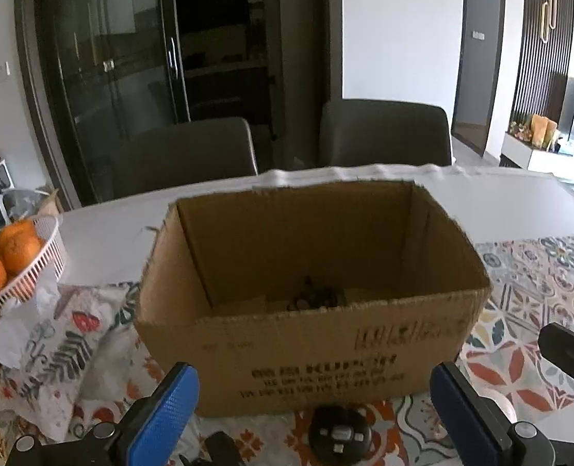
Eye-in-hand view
Along the camera's viewing axis, the point at (x=345, y=7) is 111 cm out.
The estimated depth of the point at (x=381, y=67) from the camera is 129 cm.
The distance from the camera to the point at (x=440, y=49) exceeds that to the point at (x=405, y=124) by 42 cm.
The range from the camera to the point at (x=346, y=362) is 20 cm.
The camera sees the point at (x=169, y=354) at a depth of 19 cm.
